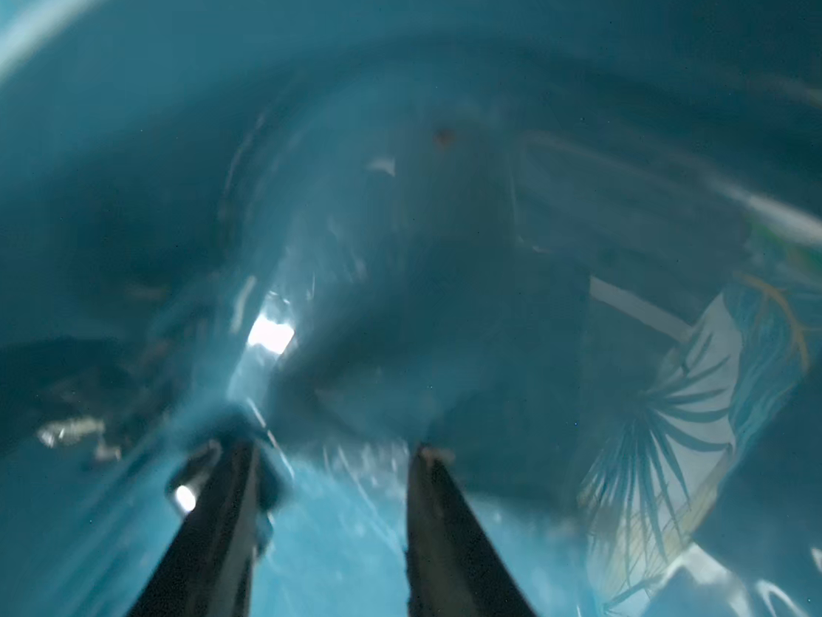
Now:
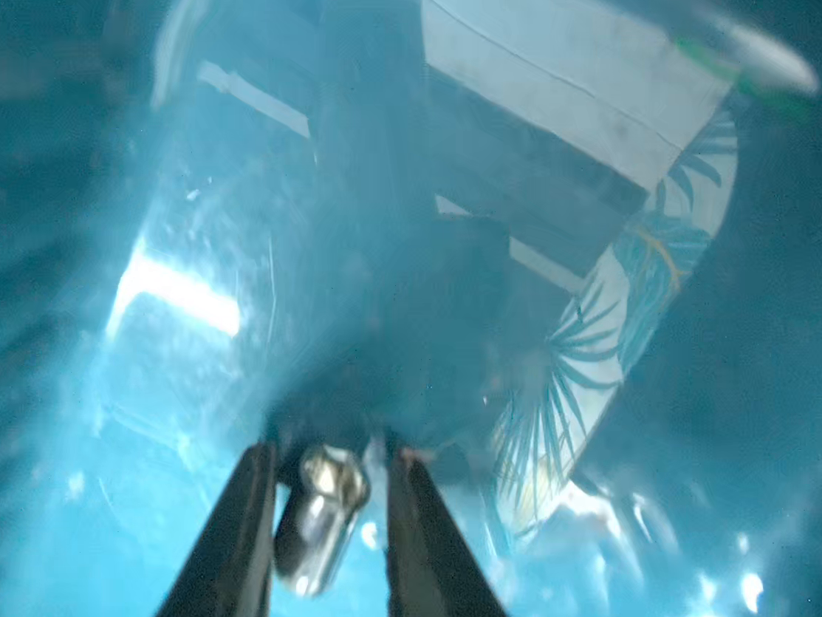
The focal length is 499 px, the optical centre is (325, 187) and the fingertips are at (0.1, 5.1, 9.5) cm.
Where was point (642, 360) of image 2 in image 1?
[753, 431]
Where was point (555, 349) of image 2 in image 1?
[650, 404]
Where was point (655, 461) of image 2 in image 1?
[788, 541]
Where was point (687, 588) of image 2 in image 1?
out of view
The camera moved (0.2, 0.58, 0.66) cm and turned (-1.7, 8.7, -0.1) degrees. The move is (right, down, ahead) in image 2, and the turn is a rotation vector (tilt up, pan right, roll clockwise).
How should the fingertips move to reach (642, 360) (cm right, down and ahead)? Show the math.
Same point in image 1: (753, 431)
Lens distortion: small, but non-square pixels can throw off triangulation
Estimated depth: about 8.7 cm
Right of the camera: about 5.5 cm
Down from the camera: about 2.8 cm
Offset = (right, down, depth) - fingertips = (5.5, 2.8, 8.7) - (0.1, 5.1, 9.5) = (5.4, -2.3, -0.8) cm
If I closed now, would that point be between the fingertips? no
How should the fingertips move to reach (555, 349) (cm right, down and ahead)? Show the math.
Same point in image 1: (650, 404)
Lens distortion: small, but non-square pixels can throw off triangulation
Estimated depth: about 8.8 cm
Right of the camera = (x - centre x) * depth / focal length = (555 - 325) * 8.8 / 499 = 4.1 cm
Down from the camera = (y - centre y) * depth / focal length = (349 - 187) * 8.8 / 499 = 2.9 cm
Offset = (right, down, depth) - fingertips = (4.1, 2.9, 8.8) - (0.1, 5.1, 9.5) = (4.0, -2.2, -0.7) cm
If I closed now, would that point be between the fingertips? no
